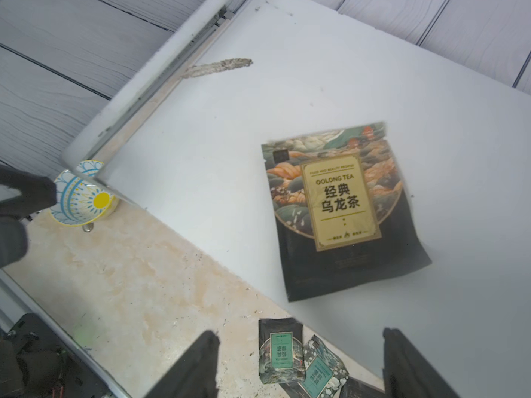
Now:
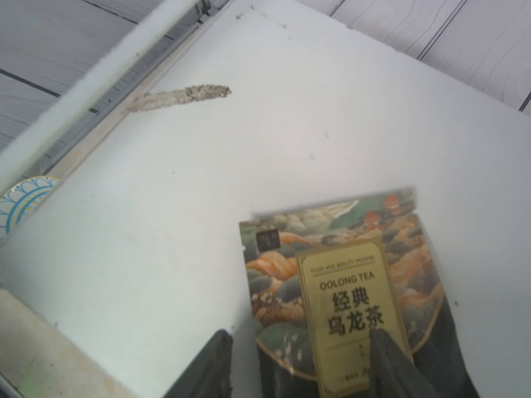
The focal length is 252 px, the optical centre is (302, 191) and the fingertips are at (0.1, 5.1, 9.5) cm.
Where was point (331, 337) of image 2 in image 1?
[324, 213]
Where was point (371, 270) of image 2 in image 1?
[351, 173]
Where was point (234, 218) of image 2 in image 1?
[257, 143]
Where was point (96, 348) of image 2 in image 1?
[173, 221]
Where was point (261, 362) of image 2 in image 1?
[277, 227]
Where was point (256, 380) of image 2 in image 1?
[275, 238]
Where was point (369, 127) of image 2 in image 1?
[355, 84]
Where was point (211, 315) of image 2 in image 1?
[244, 202]
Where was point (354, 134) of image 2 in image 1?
[344, 89]
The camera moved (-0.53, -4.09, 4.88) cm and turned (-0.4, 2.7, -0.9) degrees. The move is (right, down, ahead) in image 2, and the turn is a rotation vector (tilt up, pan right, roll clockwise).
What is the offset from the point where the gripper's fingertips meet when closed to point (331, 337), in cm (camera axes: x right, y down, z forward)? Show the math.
In image 1: (324, 213)
Lens distortion: small
With the camera's turn undone = (324, 213) rotated by (0.4, -2.7, 0.9) degrees = (312, 211)
Shift in y = 211 − 337 = -126 px
Pixels from centre = 211 − 191 = 20 px
Depth = (focal length × move down − pixels from centre × move ahead) / shift = (252 × (-4.09) − 20 × 4.88) / (-126) = (-1030.68 − 97.6) / (-126) = -1128.28 / (-126) = 9.0 cm
Right of the camera ≈ 1.0 cm
Down from the camera ≈ 4.8 cm
Offset = (right, down, depth) − fingertips = (1.0, 4.8, 9.0) − (0.1, 5.1, 9.5) = (0.9, -0.3, -0.5) cm
Between the fingers? yes
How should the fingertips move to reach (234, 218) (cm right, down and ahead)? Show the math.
In image 1: (257, 143)
Lens distortion: small, but non-square pixels can throw off triangulation
Estimated depth ≈ 11.4 cm
Right of the camera = (x − centre x) × depth / focal length = (234 − 302) × 11.4 / 252 = -3.1 cm
Down from the camera = (y − centre y) × depth / focal length = (218 − 191) × 11.4 / 252 = 1.2 cm
Offset = (right, down, depth) − fingertips = (-3.1, 1.2, 11.4) − (0.1, 5.1, 9.5) = (-3.2, -3.9, 1.9) cm
Between the fingers? no
